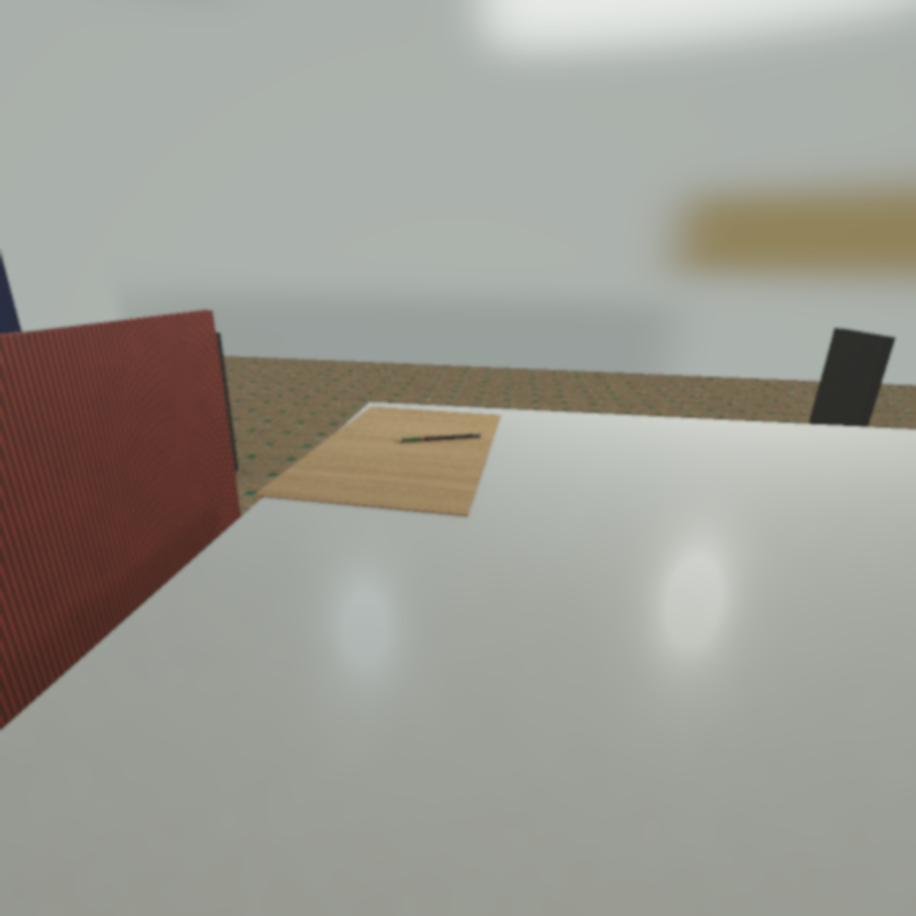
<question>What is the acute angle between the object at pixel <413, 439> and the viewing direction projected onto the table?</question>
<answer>About 74°.</answer>
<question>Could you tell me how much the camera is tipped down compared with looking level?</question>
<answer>About 20°.</answer>
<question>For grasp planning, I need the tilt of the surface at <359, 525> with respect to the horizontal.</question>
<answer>About 0°.</answer>
